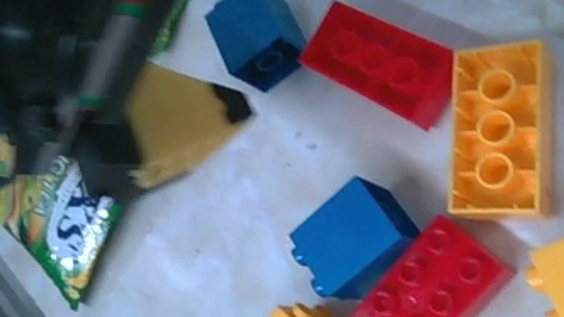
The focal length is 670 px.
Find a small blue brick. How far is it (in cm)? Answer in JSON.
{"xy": [359, 233], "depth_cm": 25.9}
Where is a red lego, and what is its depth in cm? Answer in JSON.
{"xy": [445, 277], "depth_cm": 24.8}
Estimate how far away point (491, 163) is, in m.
0.245
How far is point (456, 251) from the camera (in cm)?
24.7
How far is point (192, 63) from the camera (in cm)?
37.4
